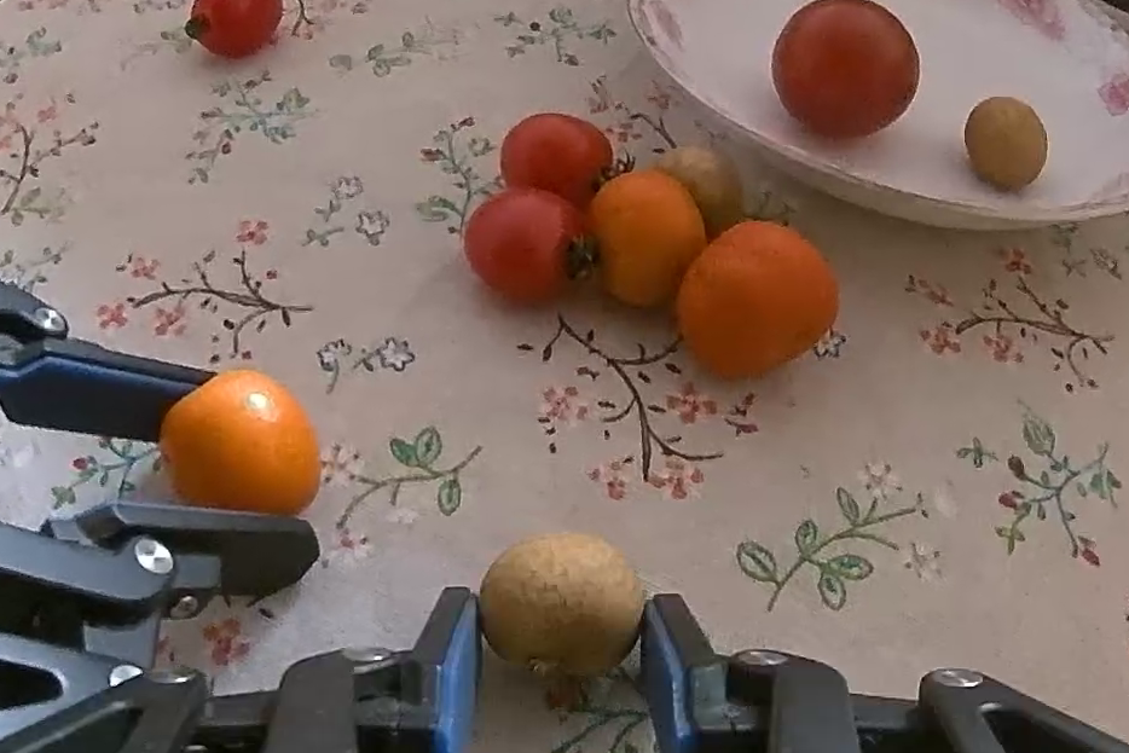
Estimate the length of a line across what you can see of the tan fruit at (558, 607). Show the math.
True size: about 2.3 cm
Edge pixels: (545, 676), (574, 533)
Apparent size = sqrt((574 - 545)^2 + (676 - 533)^2) = 146 px
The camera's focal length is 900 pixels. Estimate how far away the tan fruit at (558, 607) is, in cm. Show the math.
Distance = focal length * true size / apparent size = 900 * 2.3 / 146 = 14.2 cm
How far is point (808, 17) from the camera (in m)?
0.23
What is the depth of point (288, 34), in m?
0.30
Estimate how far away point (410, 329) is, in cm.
21.9
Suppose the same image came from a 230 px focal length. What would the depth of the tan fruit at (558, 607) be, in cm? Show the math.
Distance = focal length * true size / apparent size = 230 * 2.3 / 146 = 3.6 cm
